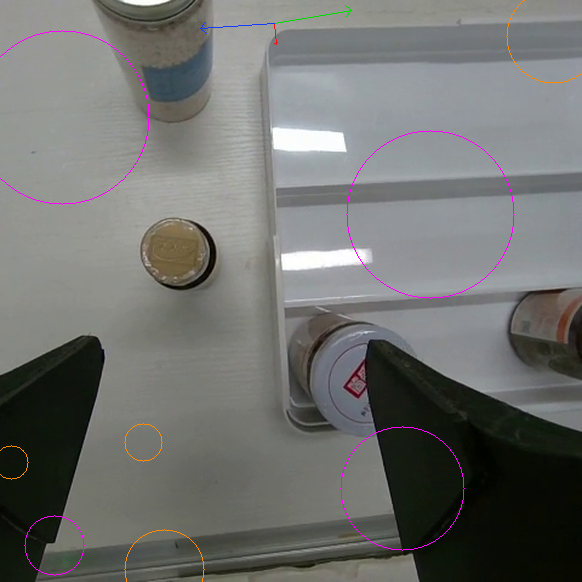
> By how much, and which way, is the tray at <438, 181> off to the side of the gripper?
right: 145 mm
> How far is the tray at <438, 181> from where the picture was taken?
351 mm
